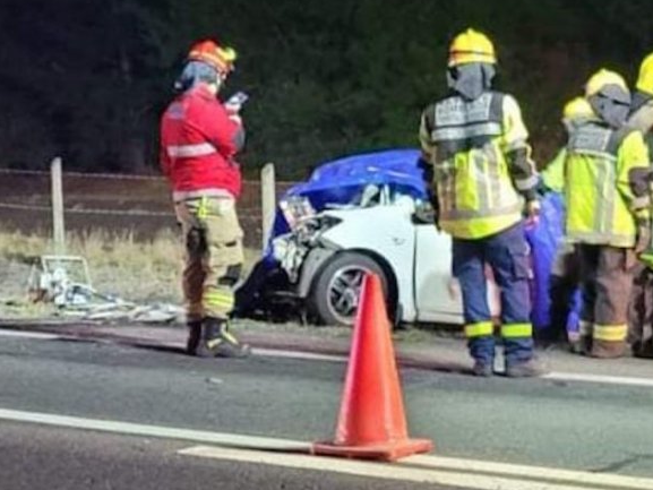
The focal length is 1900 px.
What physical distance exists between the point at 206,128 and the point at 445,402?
8.43ft

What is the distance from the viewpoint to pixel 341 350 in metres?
12.0

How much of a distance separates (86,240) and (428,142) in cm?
1367

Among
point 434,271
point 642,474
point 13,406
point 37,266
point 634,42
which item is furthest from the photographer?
point 634,42

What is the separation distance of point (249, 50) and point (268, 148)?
2.39 metres

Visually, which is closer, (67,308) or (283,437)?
(283,437)

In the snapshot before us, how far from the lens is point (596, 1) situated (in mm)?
35975

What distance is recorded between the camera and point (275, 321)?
13.9 m

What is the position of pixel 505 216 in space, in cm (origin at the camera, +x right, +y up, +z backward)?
(98, 16, -1042)

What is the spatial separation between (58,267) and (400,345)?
15.9 ft

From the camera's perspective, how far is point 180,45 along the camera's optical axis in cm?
4489

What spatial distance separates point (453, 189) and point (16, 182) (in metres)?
35.0

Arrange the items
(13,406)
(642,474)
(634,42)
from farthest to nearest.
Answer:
(634,42) > (13,406) > (642,474)

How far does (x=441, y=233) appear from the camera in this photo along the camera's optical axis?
40.3ft

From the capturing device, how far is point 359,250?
44.2ft

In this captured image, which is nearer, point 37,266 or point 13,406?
point 13,406

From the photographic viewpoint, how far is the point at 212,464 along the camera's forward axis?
818 centimetres

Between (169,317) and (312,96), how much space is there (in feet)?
88.2

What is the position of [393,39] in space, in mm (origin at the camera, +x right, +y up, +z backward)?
(1361, 4200, -38804)

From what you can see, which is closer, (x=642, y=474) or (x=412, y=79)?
(x=642, y=474)

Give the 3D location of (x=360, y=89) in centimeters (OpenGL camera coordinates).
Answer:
(71, 326, -4008)

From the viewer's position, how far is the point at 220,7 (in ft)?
141

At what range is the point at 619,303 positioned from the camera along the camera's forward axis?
38.0ft
